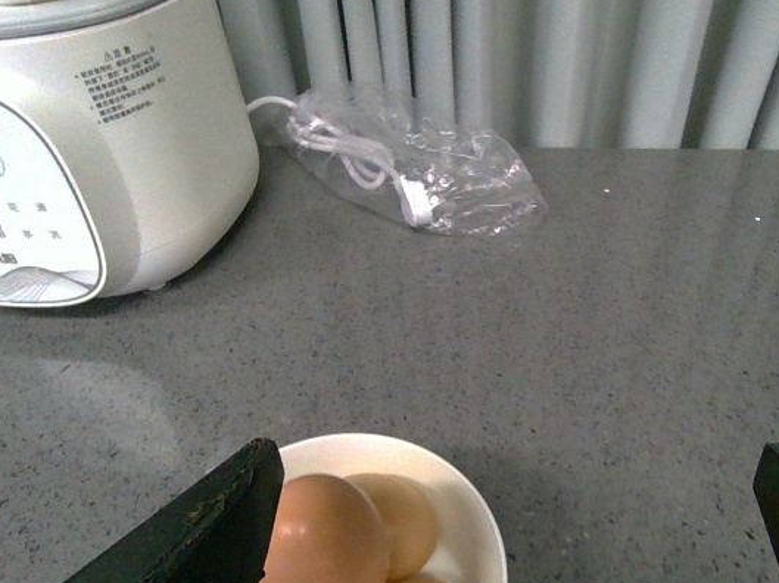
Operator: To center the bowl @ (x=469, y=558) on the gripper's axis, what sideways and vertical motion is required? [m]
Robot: 0.005 left, 0.115 down
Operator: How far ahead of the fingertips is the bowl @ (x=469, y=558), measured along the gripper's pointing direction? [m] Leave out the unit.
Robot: 0.070
